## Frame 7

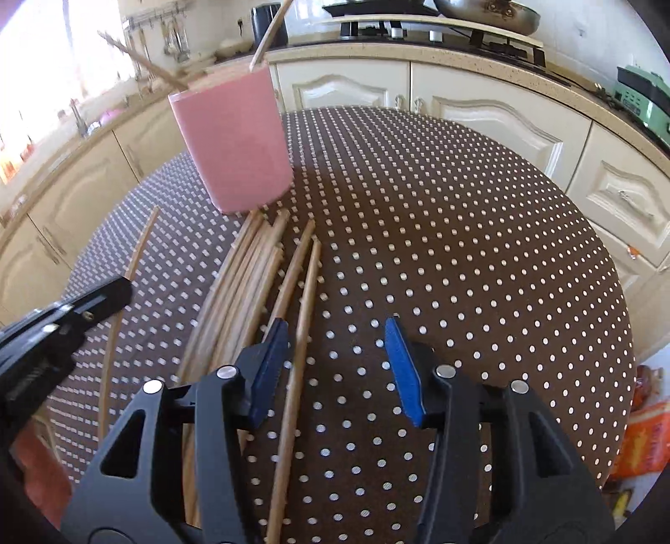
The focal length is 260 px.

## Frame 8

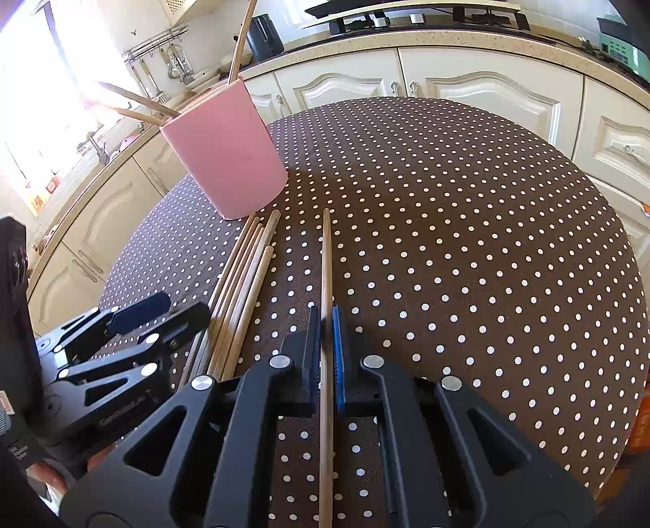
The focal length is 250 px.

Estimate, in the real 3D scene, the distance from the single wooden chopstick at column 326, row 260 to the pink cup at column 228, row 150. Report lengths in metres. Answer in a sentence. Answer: As the crow flies, the single wooden chopstick at column 326, row 260 to the pink cup at column 228, row 150 is 0.115 m.
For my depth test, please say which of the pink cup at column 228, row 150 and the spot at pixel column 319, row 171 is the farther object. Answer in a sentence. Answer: Comparing the pink cup at column 228, row 150 with the spot at pixel column 319, row 171, the object at greater depth is the spot at pixel column 319, row 171.
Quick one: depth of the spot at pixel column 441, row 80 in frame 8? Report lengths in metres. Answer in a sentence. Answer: Looking through the camera, the spot at pixel column 441, row 80 in frame 8 is about 0.400 m away.
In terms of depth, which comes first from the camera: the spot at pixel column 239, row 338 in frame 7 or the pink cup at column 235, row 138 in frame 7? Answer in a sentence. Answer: Of the spot at pixel column 239, row 338 in frame 7 and the pink cup at column 235, row 138 in frame 7, the lower depth value goes to the spot at pixel column 239, row 338 in frame 7.
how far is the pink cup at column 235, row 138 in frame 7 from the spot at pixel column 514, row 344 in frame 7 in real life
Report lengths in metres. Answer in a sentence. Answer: The spot at pixel column 514, row 344 in frame 7 and the pink cup at column 235, row 138 in frame 7 sit about 0.219 m from each other.
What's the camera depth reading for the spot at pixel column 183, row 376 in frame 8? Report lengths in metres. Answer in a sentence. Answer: The spot at pixel column 183, row 376 in frame 8 sits 0.130 m from the camera.
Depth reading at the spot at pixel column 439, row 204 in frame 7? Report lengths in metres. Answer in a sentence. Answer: The scene depth at the spot at pixel column 439, row 204 in frame 7 is 0.187 m.
